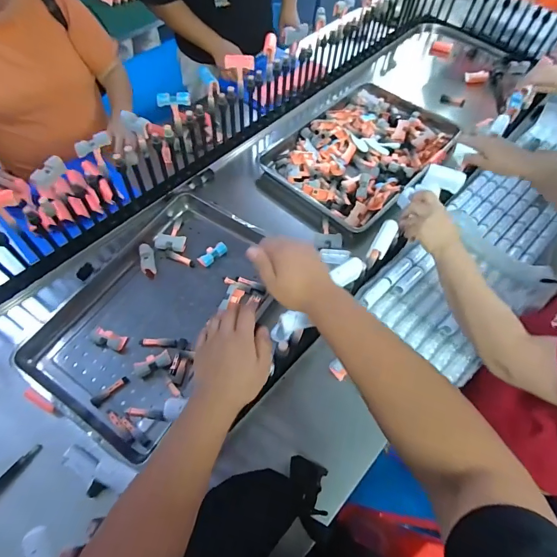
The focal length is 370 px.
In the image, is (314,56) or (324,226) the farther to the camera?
(314,56)

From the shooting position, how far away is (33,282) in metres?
0.887

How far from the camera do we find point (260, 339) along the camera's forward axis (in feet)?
1.636

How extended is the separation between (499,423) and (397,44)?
1.572m

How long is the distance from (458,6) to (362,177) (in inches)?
43.93

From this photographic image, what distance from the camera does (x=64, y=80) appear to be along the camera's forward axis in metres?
1.021

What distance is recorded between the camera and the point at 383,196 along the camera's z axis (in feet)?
3.471

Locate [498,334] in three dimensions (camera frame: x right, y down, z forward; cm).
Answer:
(33.8, 8.7, 58.8)

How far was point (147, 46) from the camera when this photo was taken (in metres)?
2.007

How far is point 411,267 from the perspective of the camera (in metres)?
0.910

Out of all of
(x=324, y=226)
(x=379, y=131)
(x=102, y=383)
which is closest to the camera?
(x=102, y=383)

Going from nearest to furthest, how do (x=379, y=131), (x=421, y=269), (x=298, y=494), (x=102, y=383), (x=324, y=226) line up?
(x=298, y=494) → (x=102, y=383) → (x=421, y=269) → (x=324, y=226) → (x=379, y=131)

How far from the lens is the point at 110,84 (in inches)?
43.94

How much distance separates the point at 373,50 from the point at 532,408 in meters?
1.411

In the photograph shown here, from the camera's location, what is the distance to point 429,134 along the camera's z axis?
122.0 centimetres

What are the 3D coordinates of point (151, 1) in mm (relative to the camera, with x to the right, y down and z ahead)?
(-421, -914, 1185)

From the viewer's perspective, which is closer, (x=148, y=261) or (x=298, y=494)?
(x=298, y=494)

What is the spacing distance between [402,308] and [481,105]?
0.972m

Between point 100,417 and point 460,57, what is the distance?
1.854m

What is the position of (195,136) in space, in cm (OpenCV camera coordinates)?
(-24.5, -41.3, 106.1)

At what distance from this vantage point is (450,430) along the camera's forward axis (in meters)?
0.388

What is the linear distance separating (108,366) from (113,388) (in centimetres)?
5.1

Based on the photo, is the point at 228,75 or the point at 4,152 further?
the point at 228,75
